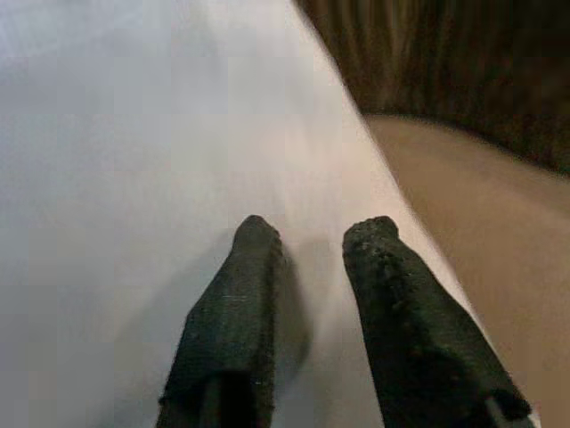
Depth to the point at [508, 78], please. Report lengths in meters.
roughly 0.39 m
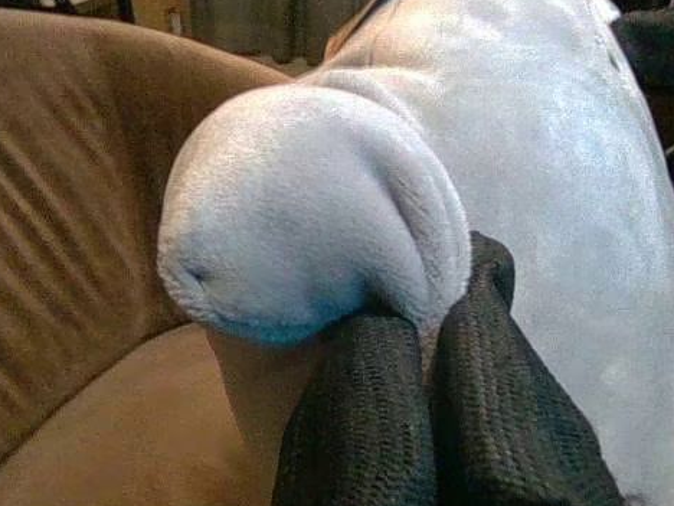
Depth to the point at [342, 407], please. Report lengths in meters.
roughly 0.07 m
